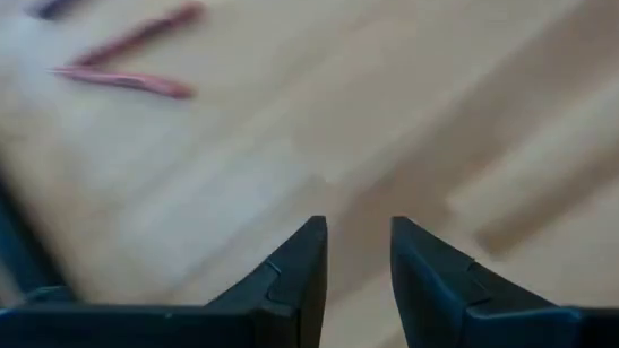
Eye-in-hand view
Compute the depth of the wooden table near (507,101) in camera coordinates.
It's about 193 mm away.
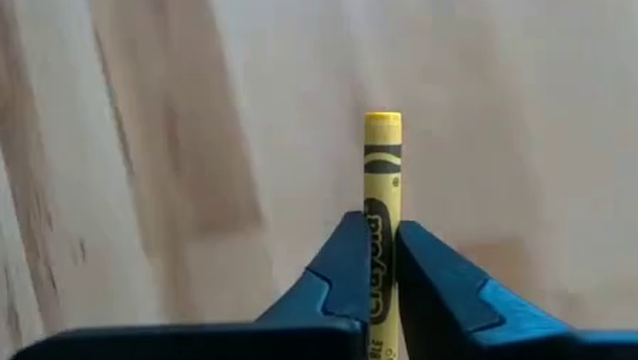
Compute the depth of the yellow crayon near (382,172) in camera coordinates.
It's about 99 mm away.
